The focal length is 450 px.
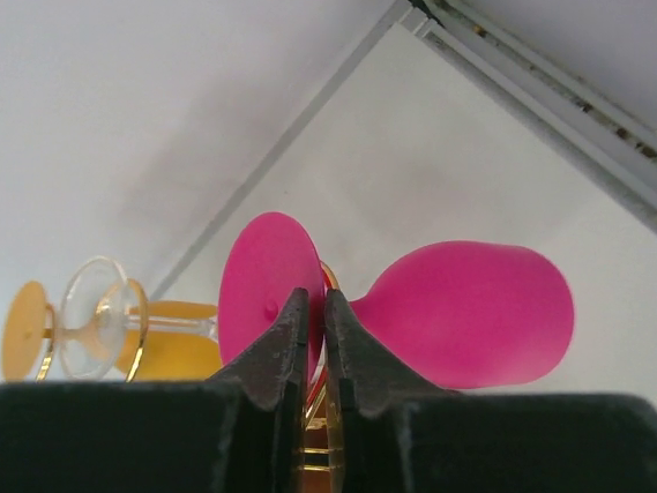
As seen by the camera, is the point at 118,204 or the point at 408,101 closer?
the point at 408,101

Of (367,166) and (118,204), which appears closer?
(367,166)

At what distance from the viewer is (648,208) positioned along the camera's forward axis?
0.345 metres

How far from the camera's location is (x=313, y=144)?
0.559 meters

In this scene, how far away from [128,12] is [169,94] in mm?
93

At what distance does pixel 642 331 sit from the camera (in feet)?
1.077

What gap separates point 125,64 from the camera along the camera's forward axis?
0.446m

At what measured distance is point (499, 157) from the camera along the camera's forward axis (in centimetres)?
41.8

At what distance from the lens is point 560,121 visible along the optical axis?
1.330ft

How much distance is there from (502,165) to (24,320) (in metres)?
0.413

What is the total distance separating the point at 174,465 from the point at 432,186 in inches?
17.44

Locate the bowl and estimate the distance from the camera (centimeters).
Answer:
[470, 315], 18.8 centimeters

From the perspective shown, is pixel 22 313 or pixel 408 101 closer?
pixel 22 313

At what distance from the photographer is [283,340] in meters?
0.099

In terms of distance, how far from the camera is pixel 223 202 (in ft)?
2.106

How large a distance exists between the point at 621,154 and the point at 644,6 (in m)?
0.127

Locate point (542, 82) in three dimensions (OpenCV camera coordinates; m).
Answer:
(0.216, -0.166, 0.455)

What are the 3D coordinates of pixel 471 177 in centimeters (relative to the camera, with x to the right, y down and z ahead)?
(13.6, -6.6, 43.0)
